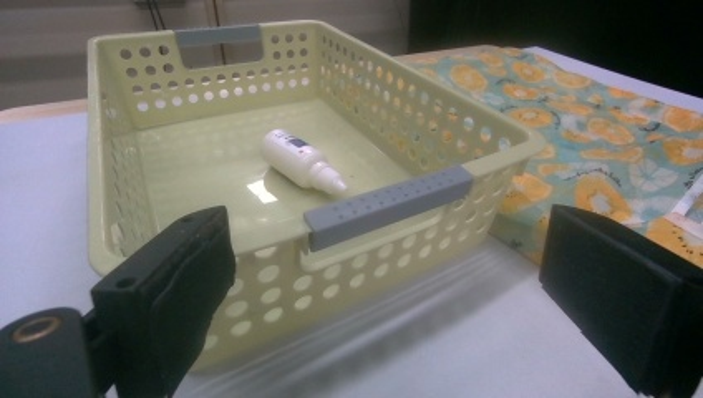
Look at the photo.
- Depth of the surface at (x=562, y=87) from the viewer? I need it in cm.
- 46.9 cm.
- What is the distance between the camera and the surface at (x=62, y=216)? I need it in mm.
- 252 mm.
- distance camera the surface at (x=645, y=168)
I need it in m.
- 0.308 m.
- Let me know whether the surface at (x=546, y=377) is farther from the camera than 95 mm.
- Yes.
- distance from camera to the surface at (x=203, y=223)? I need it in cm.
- 8.0 cm.
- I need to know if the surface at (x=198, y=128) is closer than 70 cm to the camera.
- Yes.
